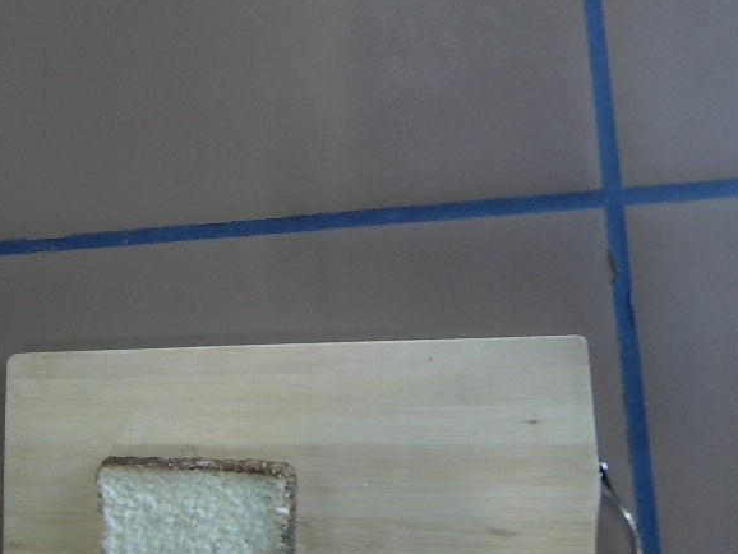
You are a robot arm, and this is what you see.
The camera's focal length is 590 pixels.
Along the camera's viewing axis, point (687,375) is 317 millimeters out.
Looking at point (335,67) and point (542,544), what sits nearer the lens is point (542,544).
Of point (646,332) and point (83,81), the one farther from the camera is point (83,81).
